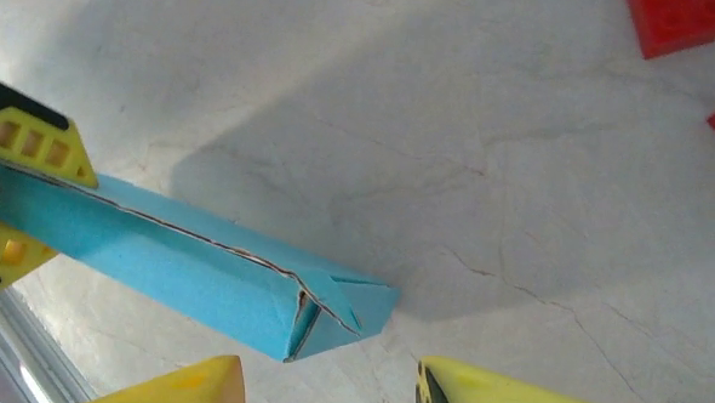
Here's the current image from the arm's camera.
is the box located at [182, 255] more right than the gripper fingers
No
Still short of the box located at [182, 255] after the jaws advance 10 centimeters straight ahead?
No
